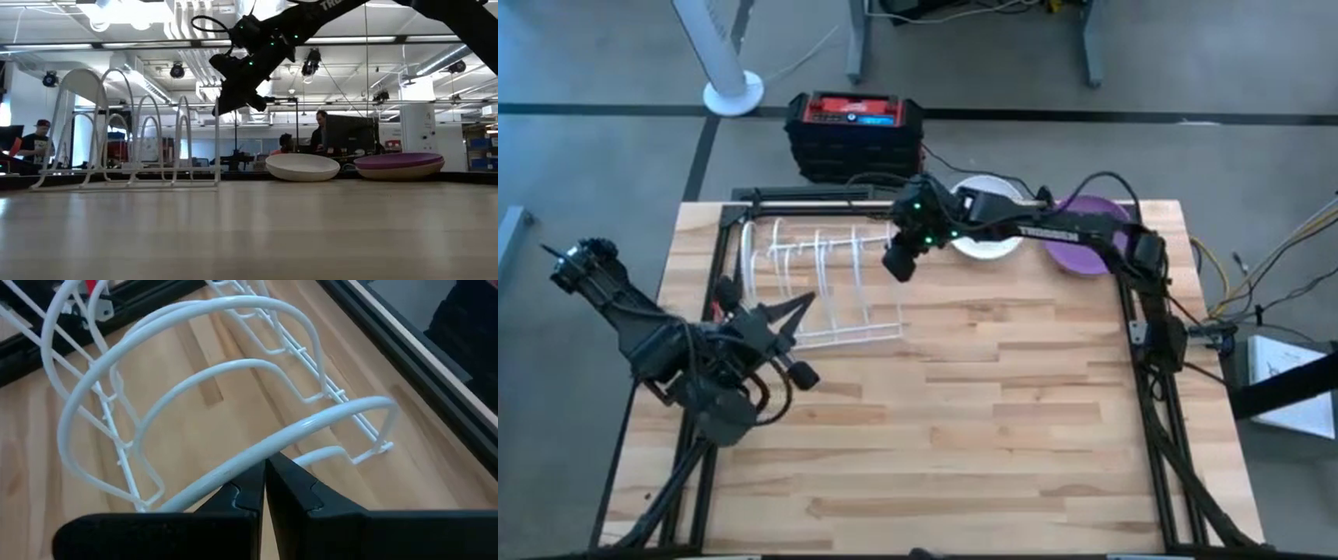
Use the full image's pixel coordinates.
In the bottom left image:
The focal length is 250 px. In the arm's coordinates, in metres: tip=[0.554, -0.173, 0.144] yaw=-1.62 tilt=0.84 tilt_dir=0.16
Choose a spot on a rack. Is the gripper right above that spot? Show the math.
Rack: pixel (233, 396)
Where the gripper would land: (292, 504)
Offset right in the image ≈ -0.060 m
Offset up in the image ≈ 0.120 m
Image right, in the arm's axes = (cos(yaw), sin(yaw)) = (cos(-1.62), sin(-1.62)) = (-0.049, -0.999)
Image up, in the arm's axes = (-sin(yaw), cos(yaw)) = (0.999, -0.049)
Move = offset right · image right + offset up · image up = -0.060 · (-0.049, -0.999) + 0.120 · (0.999, -0.049) = (0.123, 0.054) m
Goal = tip + move = (0.554, -0.173) + (0.123, 0.054) = (0.677, -0.119) m
Length of the move = √(0.123² + 0.054²) = 0.134 m
Lined up (within 0.02 m)? 0.134 ≥ 0.02, so no
